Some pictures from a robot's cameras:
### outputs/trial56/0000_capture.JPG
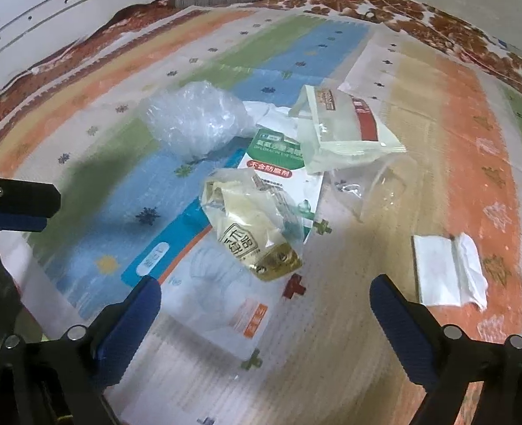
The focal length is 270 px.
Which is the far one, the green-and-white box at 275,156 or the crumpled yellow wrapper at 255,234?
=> green-and-white box
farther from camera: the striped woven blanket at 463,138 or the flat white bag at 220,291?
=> striped woven blanket
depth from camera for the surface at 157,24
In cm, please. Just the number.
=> 66.6
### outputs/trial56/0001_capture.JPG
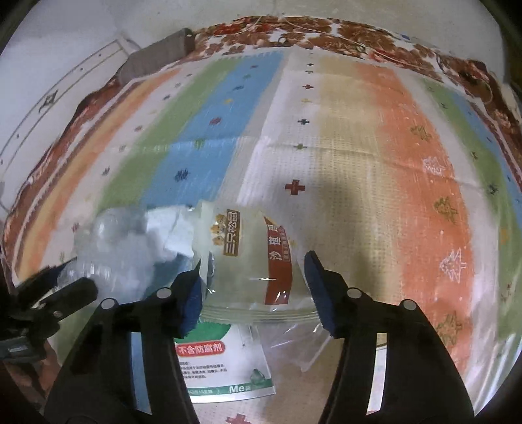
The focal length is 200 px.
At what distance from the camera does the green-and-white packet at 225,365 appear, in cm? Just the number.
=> 10.5
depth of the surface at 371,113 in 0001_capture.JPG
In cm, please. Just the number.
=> 25.5
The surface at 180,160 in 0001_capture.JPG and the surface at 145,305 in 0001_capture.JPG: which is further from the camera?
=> surface at 180,160 in 0001_capture.JPG
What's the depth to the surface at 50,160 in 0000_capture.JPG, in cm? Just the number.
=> 28.9
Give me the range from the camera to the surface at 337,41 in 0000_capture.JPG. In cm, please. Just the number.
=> 47.4
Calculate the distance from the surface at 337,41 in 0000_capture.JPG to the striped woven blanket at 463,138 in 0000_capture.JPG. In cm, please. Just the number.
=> 34.7
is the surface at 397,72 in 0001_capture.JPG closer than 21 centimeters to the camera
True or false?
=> false
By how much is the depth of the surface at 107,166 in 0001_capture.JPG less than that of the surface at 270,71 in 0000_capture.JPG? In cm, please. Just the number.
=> 9.2
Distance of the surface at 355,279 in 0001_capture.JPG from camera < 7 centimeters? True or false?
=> false
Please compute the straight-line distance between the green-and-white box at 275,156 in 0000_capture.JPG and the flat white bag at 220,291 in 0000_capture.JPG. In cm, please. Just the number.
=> 12.1
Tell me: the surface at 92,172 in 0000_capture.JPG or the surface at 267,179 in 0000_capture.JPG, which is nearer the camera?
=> surface at 267,179 in 0000_capture.JPG
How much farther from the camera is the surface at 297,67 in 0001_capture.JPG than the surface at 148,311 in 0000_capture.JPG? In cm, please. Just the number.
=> 27.4
